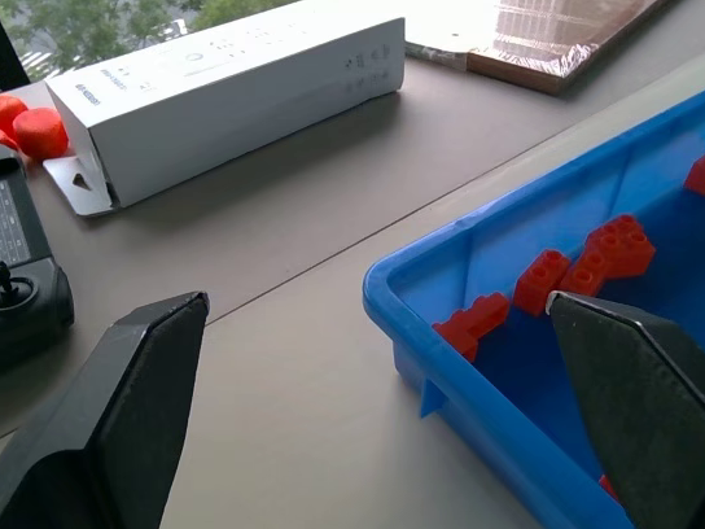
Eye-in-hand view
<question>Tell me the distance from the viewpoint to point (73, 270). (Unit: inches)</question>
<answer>11.6 in</answer>
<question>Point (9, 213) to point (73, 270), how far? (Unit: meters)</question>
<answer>0.050 m</answer>
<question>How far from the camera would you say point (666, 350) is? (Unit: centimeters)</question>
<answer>7.2 cm</answer>
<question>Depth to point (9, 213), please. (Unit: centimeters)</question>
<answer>29.2 cm</answer>
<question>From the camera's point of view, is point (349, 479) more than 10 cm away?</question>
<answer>Yes</answer>
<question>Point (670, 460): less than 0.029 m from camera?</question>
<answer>No</answer>
